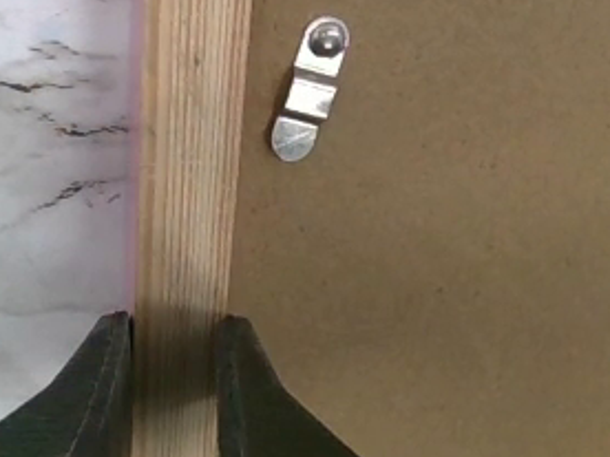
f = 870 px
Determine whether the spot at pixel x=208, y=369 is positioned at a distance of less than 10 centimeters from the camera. No
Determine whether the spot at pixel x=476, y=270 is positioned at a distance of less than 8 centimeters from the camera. No
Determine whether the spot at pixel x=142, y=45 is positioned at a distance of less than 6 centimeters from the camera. No
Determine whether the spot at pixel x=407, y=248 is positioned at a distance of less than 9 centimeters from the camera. No
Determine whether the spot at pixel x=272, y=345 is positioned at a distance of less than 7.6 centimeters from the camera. No
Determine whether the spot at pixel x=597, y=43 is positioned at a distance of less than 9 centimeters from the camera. No
